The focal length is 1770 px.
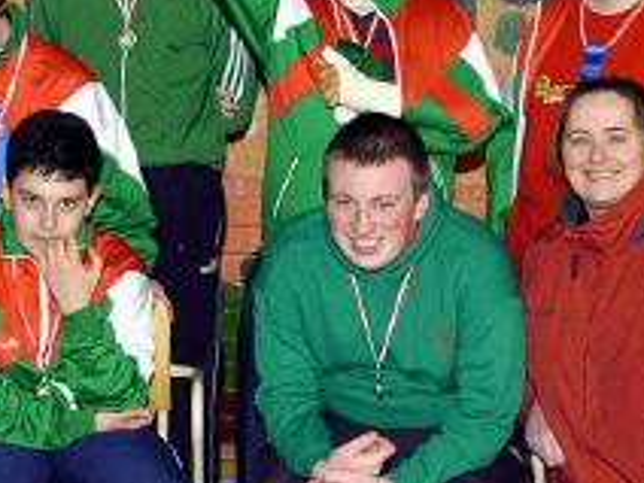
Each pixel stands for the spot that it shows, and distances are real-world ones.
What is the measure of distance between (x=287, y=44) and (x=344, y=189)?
1.71 feet

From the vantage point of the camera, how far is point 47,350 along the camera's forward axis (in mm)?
3400

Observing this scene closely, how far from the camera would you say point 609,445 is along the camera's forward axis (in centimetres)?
328

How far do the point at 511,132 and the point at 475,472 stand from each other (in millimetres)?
812

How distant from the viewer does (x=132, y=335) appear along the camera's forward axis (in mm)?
3422

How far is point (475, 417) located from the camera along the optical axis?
3236 millimetres

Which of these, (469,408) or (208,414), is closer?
(469,408)

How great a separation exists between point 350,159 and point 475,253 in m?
0.30

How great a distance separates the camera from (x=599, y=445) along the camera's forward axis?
3283 mm

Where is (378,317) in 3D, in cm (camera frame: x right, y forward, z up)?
(10, 333, -14)

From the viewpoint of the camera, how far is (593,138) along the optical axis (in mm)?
3244

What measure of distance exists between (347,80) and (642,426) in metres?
0.91

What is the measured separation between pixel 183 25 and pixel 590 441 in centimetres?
126

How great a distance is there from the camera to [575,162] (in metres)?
3.26

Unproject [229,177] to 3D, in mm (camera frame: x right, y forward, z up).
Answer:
(-263, 5008, 180)

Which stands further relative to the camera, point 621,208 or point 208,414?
point 208,414

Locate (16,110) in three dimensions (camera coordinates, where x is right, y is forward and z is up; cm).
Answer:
(-63, 361, 27)

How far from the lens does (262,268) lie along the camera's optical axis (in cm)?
341

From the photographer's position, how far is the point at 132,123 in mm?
3829

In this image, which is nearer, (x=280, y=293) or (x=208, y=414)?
(x=280, y=293)

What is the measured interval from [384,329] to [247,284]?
55 cm
